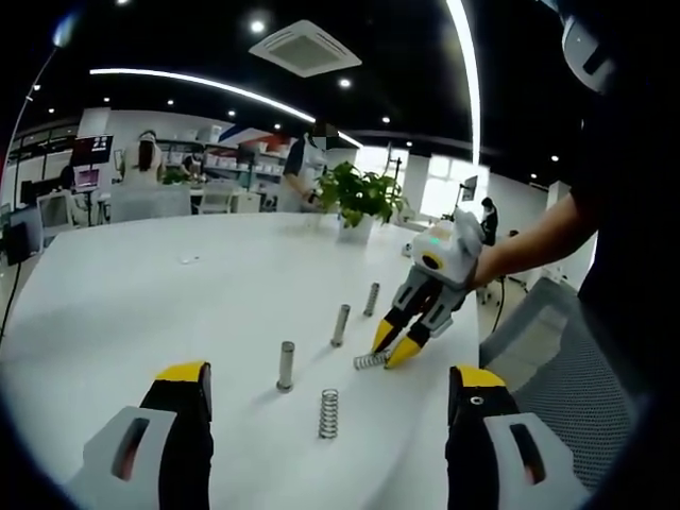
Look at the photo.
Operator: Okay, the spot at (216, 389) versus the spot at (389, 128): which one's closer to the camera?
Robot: the spot at (216, 389)
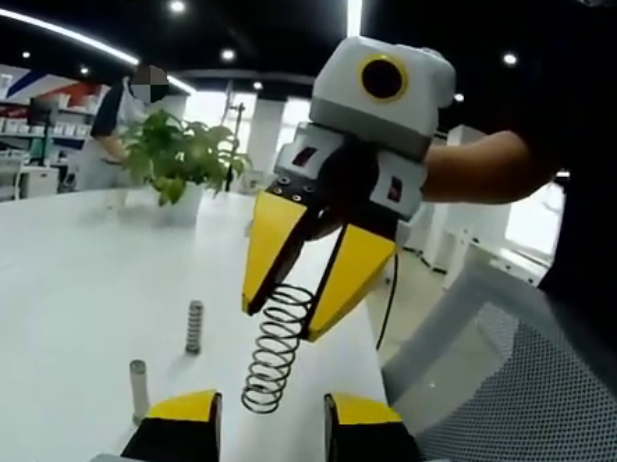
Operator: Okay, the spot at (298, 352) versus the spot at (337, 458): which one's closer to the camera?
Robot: the spot at (337, 458)
